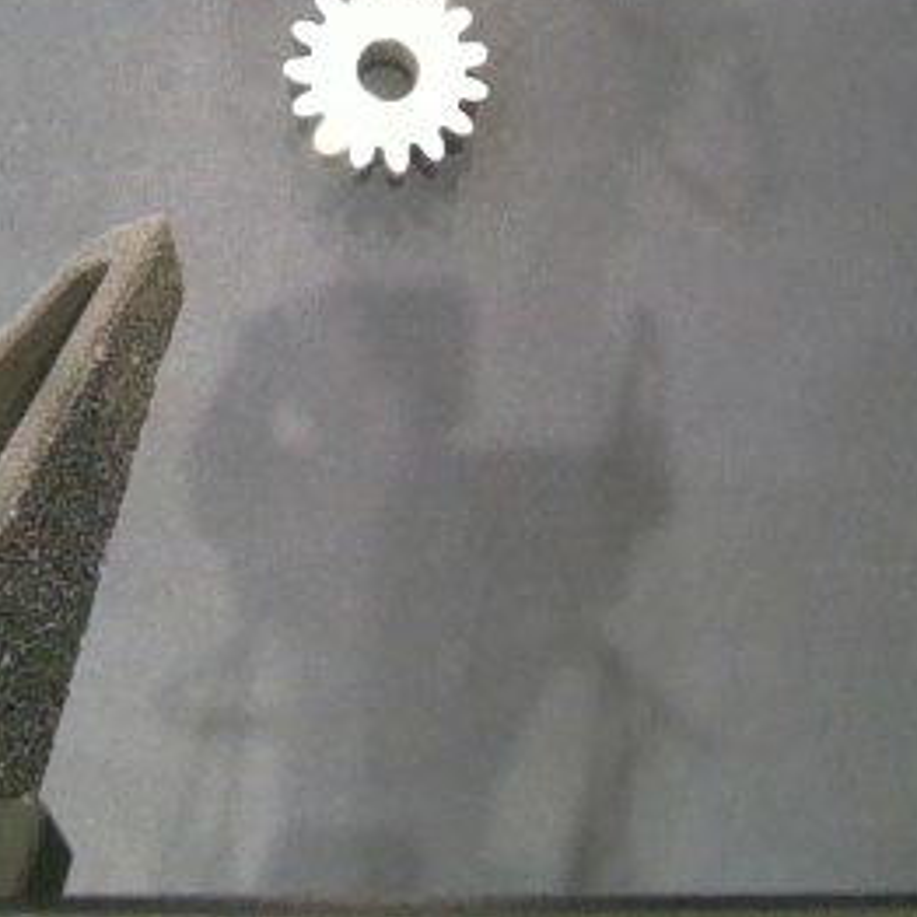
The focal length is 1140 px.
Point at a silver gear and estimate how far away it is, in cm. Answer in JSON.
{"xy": [383, 26], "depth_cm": 28.4}
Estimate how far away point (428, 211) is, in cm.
31.3
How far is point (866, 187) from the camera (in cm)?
33.2
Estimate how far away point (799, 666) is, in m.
0.334
